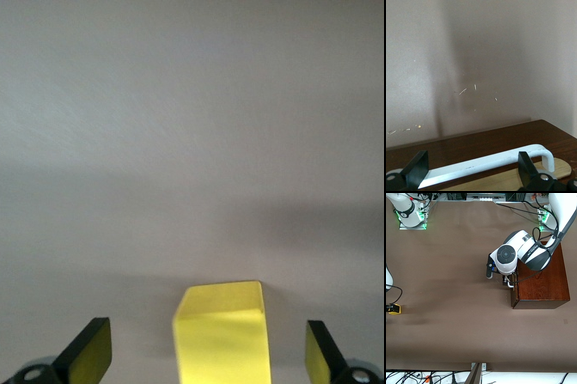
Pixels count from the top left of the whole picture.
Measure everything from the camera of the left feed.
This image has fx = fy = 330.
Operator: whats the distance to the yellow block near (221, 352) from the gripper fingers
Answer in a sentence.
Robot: The distance from the fingertips to the yellow block near (221, 352) is 2.7 centimetres.
